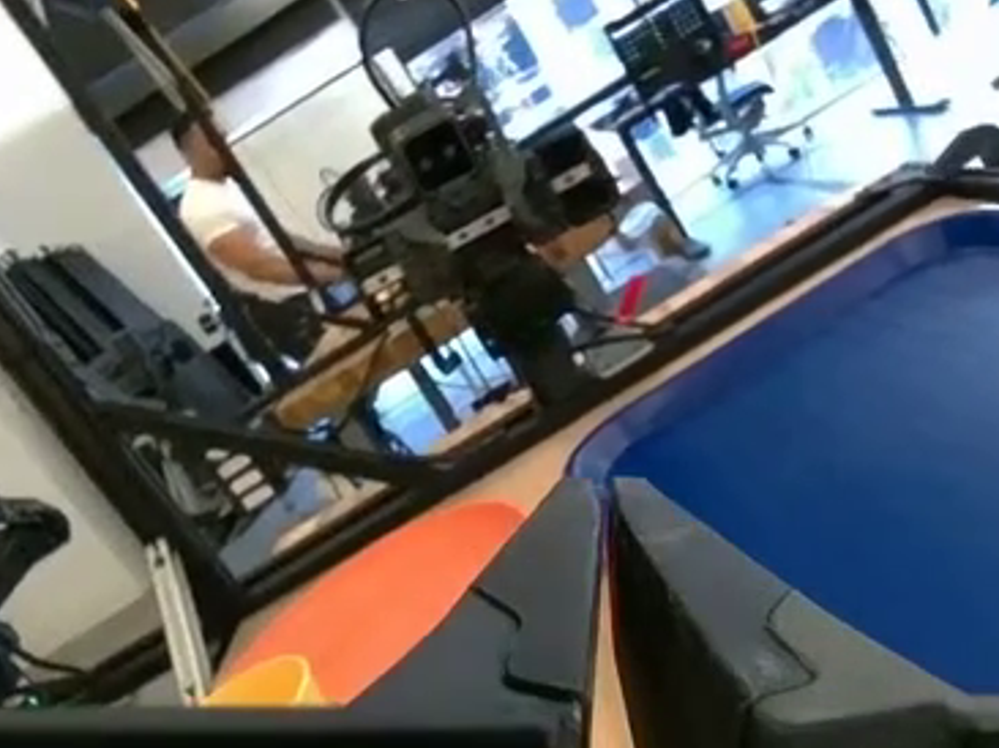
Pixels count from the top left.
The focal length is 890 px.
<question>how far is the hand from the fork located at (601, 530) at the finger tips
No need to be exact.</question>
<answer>approximately 2 cm</answer>
